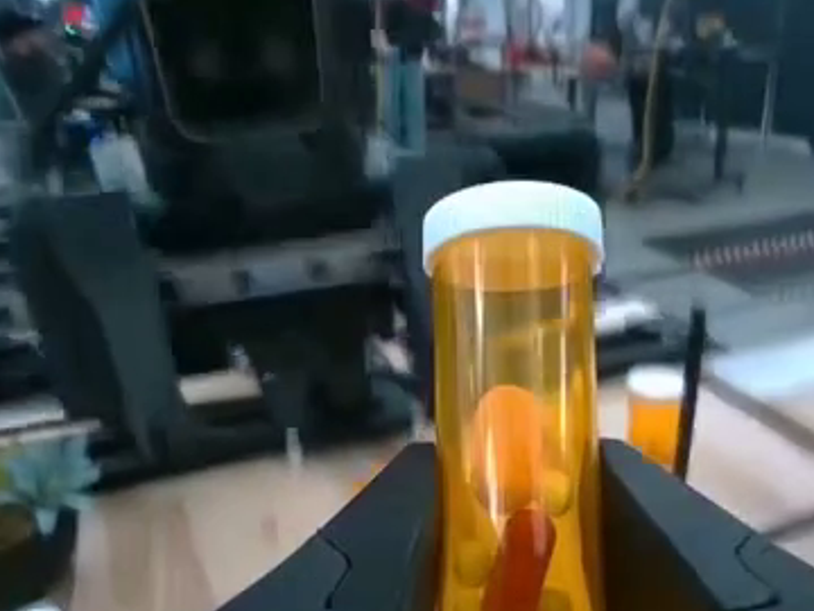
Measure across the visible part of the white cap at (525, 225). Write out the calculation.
Physical size ~ 2.5 cm
Edges: (423, 227), (602, 225)
Size in pixels = sqrt((602 - 423)**2 + (227 - 225)**2) = 179 px
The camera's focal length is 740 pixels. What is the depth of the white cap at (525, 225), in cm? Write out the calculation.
Distance from the camera = focal length * physical size / size in pixels = 740 * 2.5 / 179 = 10.3 cm
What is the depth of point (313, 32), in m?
0.196
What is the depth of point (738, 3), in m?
4.759
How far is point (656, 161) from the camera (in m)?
4.775
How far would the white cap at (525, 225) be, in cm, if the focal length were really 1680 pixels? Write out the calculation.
Distance from the camera = focal length * physical size / size in pixels = 1680 * 2.5 / 179 = 23.5 cm
